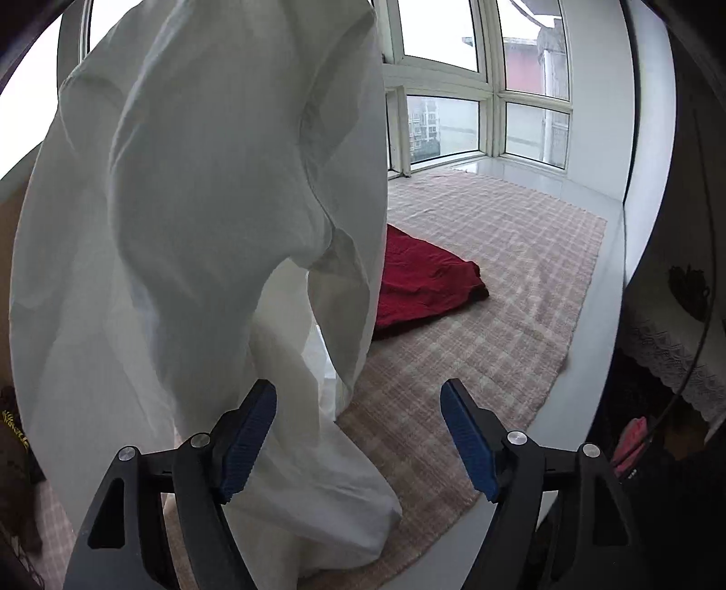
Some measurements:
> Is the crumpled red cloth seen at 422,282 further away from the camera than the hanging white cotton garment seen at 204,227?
Yes.
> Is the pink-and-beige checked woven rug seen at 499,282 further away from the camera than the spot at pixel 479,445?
Yes.
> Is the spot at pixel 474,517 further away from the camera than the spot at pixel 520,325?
No.
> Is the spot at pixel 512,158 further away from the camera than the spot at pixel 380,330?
Yes.
